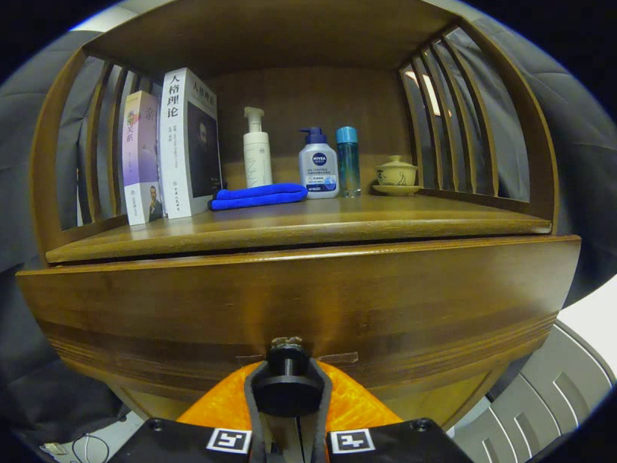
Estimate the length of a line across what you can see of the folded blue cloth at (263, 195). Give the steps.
Physical span ~ 13.2 cm
Endpoints: (212, 201), (307, 191)
Span in pixels = sqrt((307 - 212)**2 + (201 - 191)**2) = 96 px
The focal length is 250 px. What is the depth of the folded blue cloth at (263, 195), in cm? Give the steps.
Distance from the camera = focal length * physical span / span in pixels = 250 * 13.2 / 96 = 34.4 cm
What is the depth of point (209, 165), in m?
0.357
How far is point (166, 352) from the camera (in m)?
0.150
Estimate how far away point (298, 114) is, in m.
0.413
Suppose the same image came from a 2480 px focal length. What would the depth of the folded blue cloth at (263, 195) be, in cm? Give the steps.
Distance from the camera = focal length * physical span / span in pixels = 2480 * 13.2 / 96 = 341.0 cm
